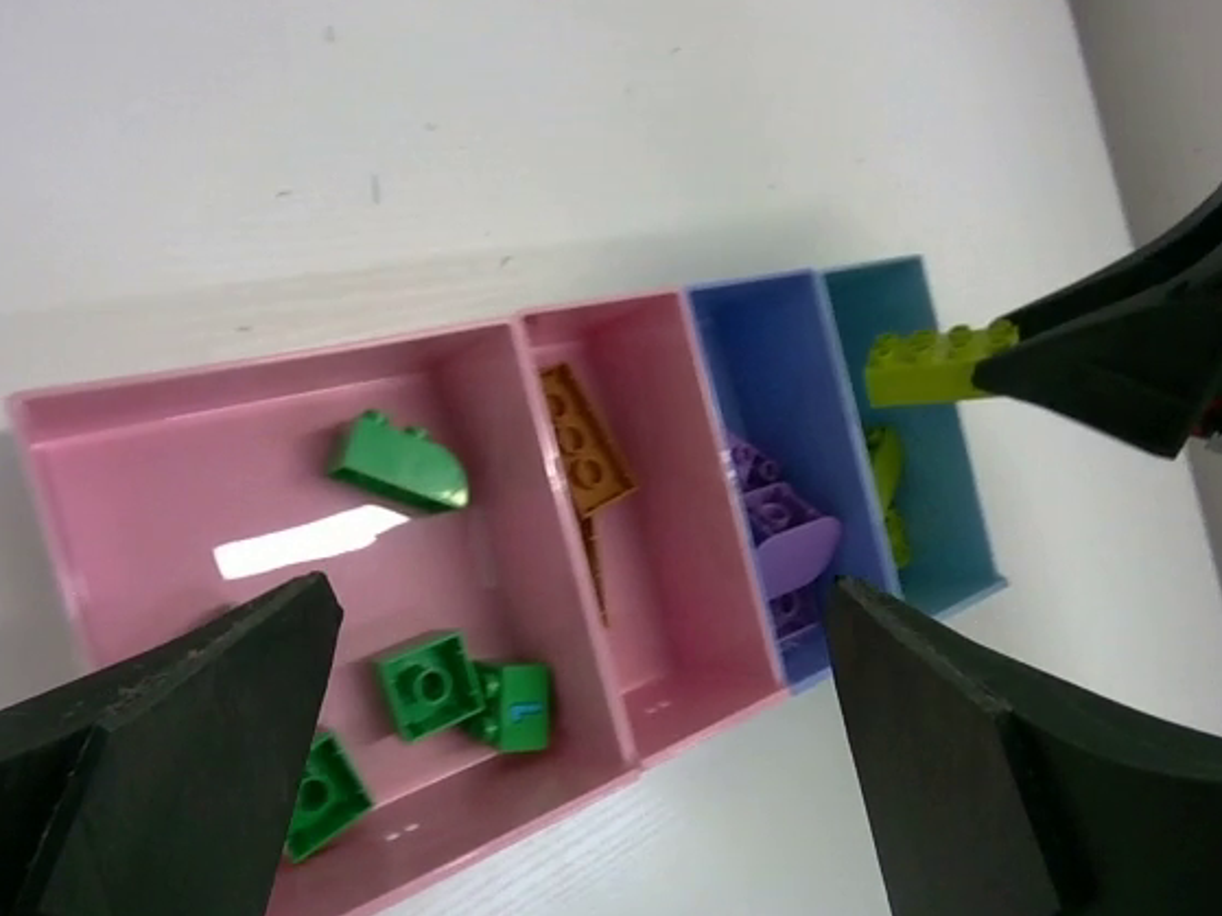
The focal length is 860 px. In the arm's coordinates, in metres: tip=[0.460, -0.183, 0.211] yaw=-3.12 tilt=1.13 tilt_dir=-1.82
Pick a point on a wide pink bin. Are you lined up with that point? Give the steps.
Wide pink bin: at (149, 488)
Going straight down, the gripper lands at: (331, 627)
Gap right in the picture: about -0.065 m
Gap up in the picture: about 0.046 m
Picture right, in the arm's axes = (cos(yaw), sin(yaw)) = (cos(-3.12), sin(-3.12)) = (-1.000, -0.022)
Picture up, in the arm's axes = (-sin(yaw), cos(yaw)) = (0.022, -1.000)
Move = gap right * picture right + gap up * picture up = -0.065 * (-1.000, -0.022) + 0.046 * (0.022, -1.000) = (0.066, -0.045) m
Goal = tip + move = (0.460, -0.183) + (0.066, -0.045) = (0.526, -0.228) m
Length of the move = sqrt(0.066^2 + (-0.045)^2) = 0.080 m
Lined up (within 0.02 m)? 0.080 >= 0.02, so no
